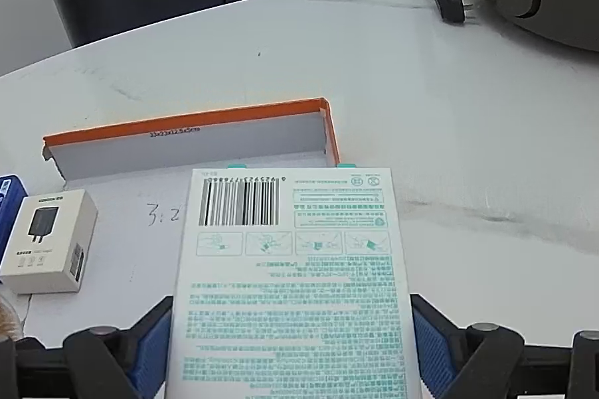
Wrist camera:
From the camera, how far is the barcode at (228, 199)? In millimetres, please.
147 millimetres
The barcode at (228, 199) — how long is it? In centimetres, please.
2.3 centimetres
